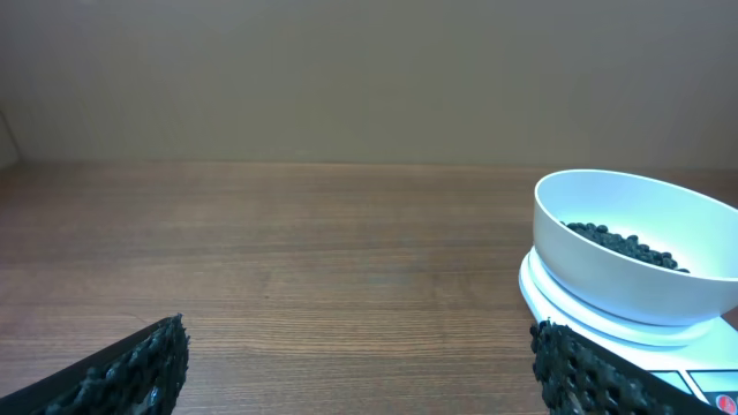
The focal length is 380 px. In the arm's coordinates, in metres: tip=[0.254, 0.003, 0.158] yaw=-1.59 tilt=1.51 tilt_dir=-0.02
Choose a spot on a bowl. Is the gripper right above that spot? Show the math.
Bowl: at (680, 220)
Where the gripper would land: below the picture
Offset right in the picture ≈ 0.287 m
Offset up in the picture ≈ 0.226 m
Picture right, in the arm's axes = (cos(yaw), sin(yaw)) = (cos(-1.59), sin(-1.59)) = (-0.019, -1.000)
Picture up, in the arm's axes = (-sin(yaw), cos(yaw)) = (1.000, -0.019)
Move = offset right × picture right + offset up × picture up = 0.287 × (-0.019, -1.000) + 0.226 × (1.000, -0.019) = (0.221, -0.291) m
Target = tip + move = (0.254, 0.003) + (0.221, -0.291) = (0.475, -0.288) m
Distance to move = √(0.221² + (-0.291)²) = 0.365 m
Lined up (within 0.02 m)? 0.365 ≥ 0.02, so no
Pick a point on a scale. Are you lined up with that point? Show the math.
Scale: at (687, 355)
Where the gripper would land: below the picture
Offset right in the picture ≈ 0.238 m
Offset up in the picture ≈ 0.120 m
Picture right, in the arm's axes = (cos(yaw), sin(yaw)) = (cos(-1.59), sin(-1.59)) = (-0.019, -1.000)
Picture up, in the arm's axes = (-sin(yaw), cos(yaw)) = (1.000, -0.019)
Move = offset right × picture right + offset up × picture up = 0.238 × (-0.019, -1.000) + 0.120 × (1.000, -0.019) = (0.115, -0.240) m
Target = tip + move = (0.254, 0.003) + (0.115, -0.240) = (0.369, -0.237) m
Distance to move = √(0.115² + (-0.240)²) = 0.266 m
Lined up (within 0.02 m)? 0.266 ≥ 0.02, so no
